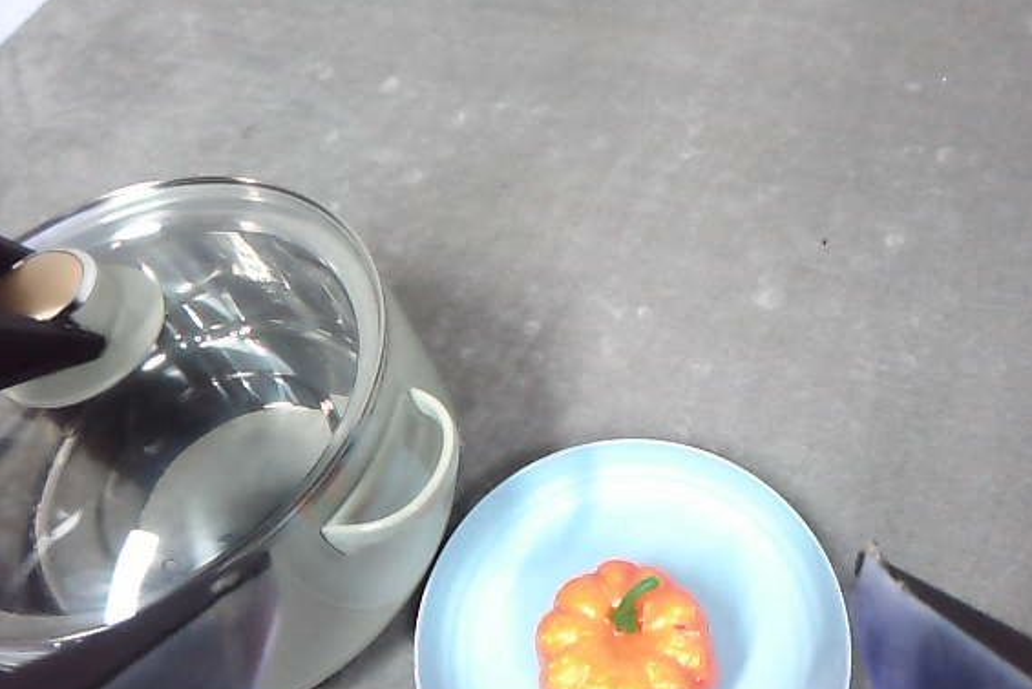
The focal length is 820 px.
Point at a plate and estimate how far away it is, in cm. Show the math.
Pixel: (757, 582)
Opposite edges: (419, 611), (849, 676)
Size in pixels = sqrt((849 - 419)**2 + (676 - 611)**2) = 435 px
True size ~ 19.9 cm
Depth = focal length * true size / size in pixels = 820 * 19.9 / 435 = 37.5 cm
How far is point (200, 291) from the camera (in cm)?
43.0
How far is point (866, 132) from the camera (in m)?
0.560
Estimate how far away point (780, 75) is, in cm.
60.4
